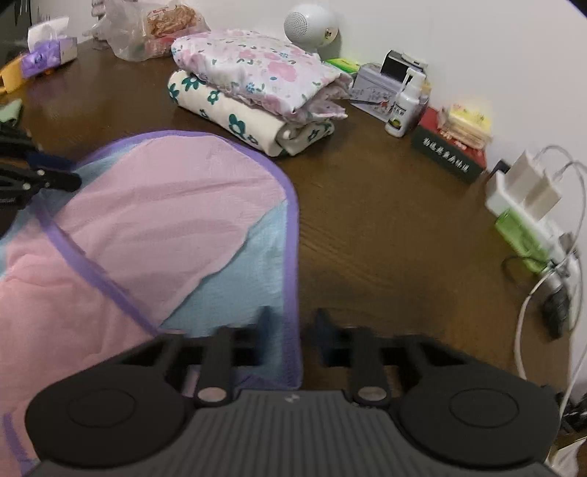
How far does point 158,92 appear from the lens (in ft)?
0.99

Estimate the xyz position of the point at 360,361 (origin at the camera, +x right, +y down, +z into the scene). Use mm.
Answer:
(18, 31, 69)

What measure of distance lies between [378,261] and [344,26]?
394 mm

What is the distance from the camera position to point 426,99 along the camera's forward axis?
0.31 metres

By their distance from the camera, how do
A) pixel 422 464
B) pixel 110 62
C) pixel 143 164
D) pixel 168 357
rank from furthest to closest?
pixel 110 62
pixel 143 164
pixel 168 357
pixel 422 464

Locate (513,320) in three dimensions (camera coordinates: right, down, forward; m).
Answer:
(0.226, 0.076, 0.209)

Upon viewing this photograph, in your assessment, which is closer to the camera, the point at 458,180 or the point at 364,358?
the point at 364,358

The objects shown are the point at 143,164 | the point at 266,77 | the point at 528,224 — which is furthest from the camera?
the point at 528,224

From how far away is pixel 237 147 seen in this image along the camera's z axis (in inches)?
9.84

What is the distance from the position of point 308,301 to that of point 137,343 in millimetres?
120

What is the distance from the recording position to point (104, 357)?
133mm

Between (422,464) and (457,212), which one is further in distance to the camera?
(457,212)

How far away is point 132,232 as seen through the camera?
0.18 meters

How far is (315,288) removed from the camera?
0.19 m

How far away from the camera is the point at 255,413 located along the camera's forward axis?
4.9cm

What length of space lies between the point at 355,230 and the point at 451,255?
4.12 inches

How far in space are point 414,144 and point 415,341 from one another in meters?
0.32

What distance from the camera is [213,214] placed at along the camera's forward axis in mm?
204

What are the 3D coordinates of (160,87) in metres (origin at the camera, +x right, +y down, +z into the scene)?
(-0.201, -0.237, 0.310)

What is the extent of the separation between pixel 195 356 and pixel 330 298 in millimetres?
126

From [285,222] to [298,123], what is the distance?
0.09 meters

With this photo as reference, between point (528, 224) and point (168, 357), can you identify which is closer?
point (168, 357)

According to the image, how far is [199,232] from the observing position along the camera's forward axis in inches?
7.63
